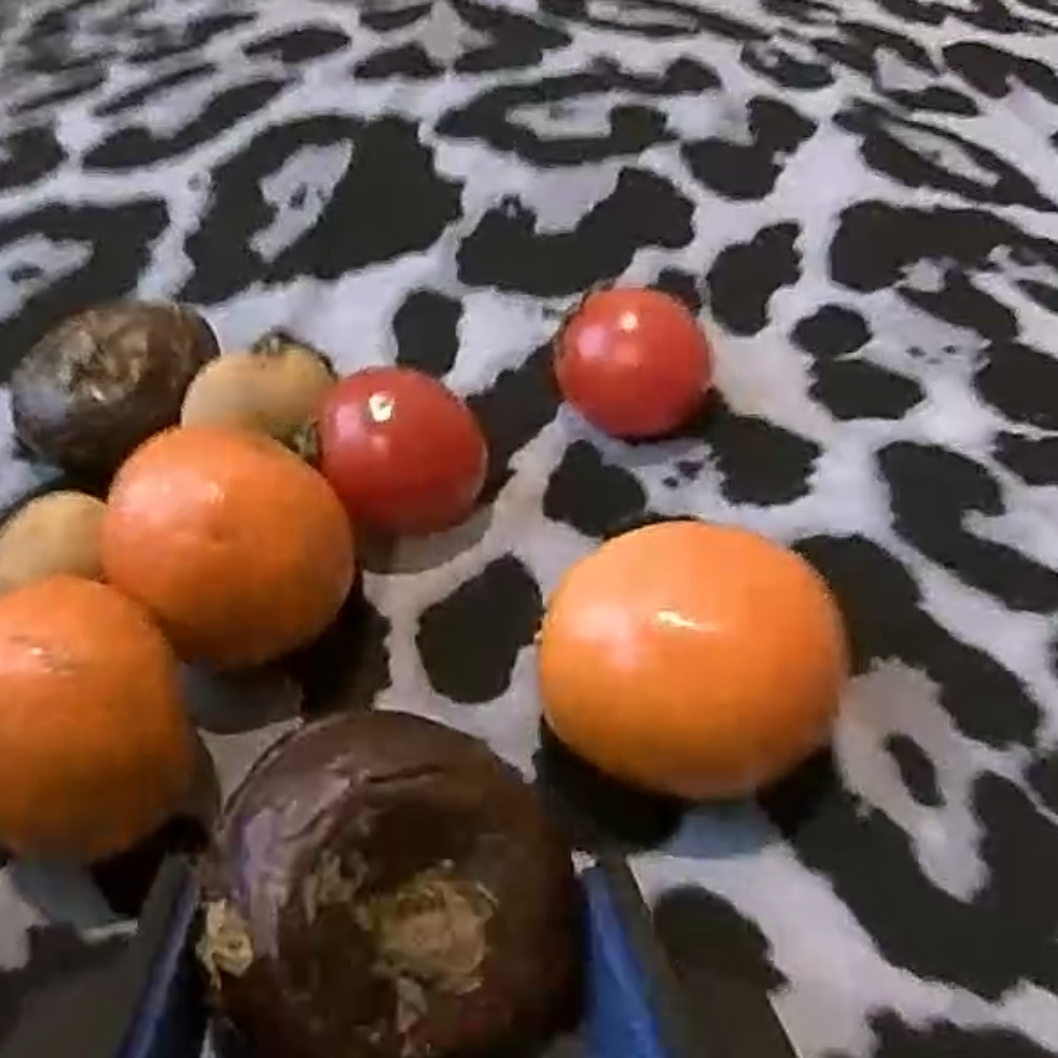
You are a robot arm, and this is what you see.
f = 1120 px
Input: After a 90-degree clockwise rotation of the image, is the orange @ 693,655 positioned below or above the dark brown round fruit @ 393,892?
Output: Below.
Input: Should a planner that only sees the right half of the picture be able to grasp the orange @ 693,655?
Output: Yes.
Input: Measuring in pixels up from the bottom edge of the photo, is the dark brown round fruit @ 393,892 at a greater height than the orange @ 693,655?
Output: No.
